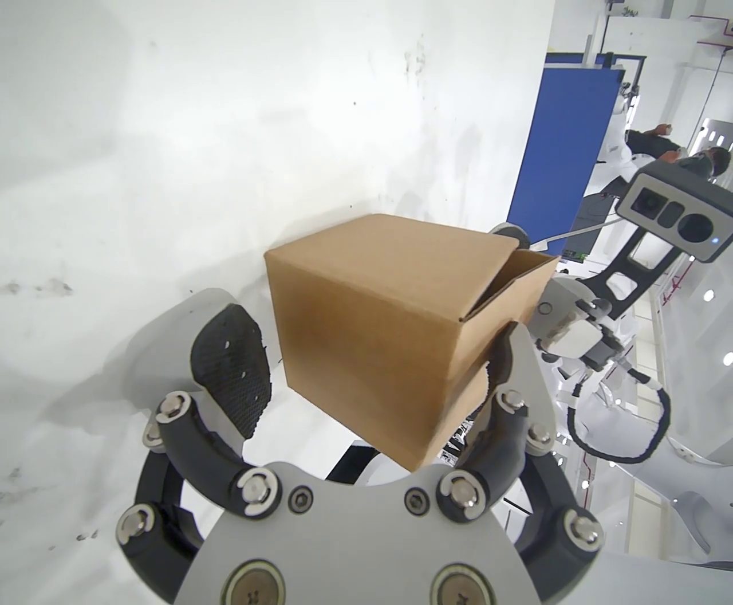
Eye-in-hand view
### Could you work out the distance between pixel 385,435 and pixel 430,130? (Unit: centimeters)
19cm

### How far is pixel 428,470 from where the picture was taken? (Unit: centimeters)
6cm

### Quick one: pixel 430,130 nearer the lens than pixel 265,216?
No

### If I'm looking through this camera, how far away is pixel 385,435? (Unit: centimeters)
11cm

